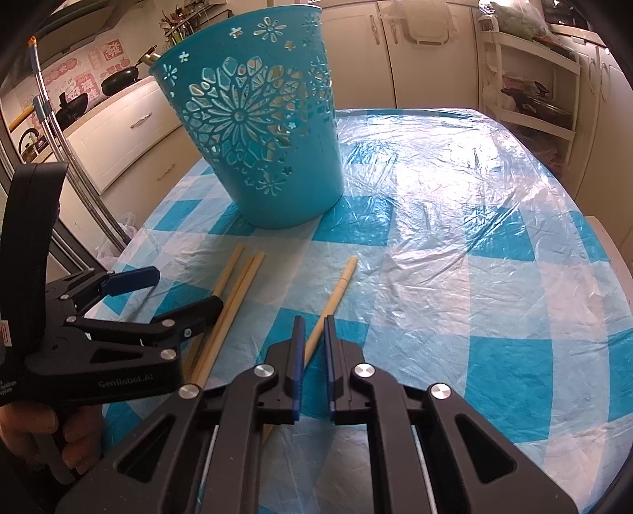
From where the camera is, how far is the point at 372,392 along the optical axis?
0.07m

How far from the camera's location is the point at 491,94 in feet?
1.63

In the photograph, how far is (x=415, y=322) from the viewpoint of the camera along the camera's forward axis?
0.12 metres

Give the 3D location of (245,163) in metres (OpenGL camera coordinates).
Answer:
(-0.046, 0.066, -0.143)

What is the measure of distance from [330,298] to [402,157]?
6.87 inches

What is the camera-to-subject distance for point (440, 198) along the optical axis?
0.17 m

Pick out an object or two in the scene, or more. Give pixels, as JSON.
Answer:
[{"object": "wrinkled clear plastic sheet", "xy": [455, 206]}]

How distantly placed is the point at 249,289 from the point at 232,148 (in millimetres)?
94

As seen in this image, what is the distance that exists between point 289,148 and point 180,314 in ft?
0.39

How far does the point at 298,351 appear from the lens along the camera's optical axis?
0.308 feet

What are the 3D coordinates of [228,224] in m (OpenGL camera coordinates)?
(-0.084, 0.039, -0.219)

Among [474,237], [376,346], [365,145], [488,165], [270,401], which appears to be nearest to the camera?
[270,401]

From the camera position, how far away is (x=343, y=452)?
0.09 m

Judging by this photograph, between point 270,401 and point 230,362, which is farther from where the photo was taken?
point 230,362

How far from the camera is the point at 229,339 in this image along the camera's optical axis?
14.0 centimetres

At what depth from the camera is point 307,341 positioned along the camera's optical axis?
5.10 inches

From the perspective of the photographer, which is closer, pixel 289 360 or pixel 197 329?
pixel 289 360

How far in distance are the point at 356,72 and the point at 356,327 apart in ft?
3.50
